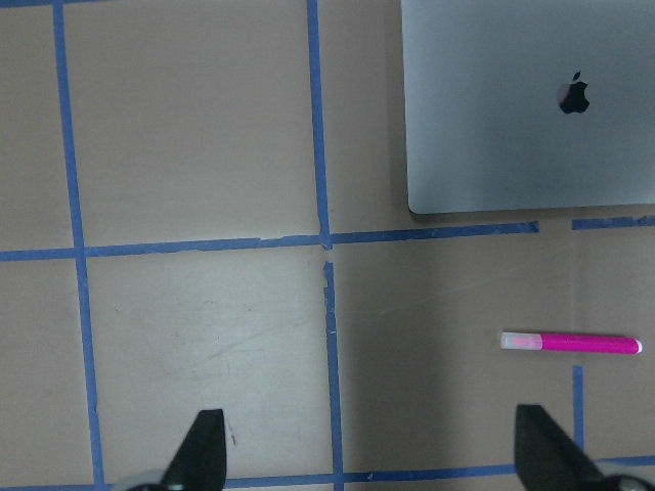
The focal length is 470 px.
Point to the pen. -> x=570, y=345
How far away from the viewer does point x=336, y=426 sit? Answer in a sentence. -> Point x=336, y=426 has a depth from the camera of 47.5 cm.
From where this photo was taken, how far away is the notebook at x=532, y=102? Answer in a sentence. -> The estimated depth of the notebook at x=532, y=102 from the camera is 44.4 cm.
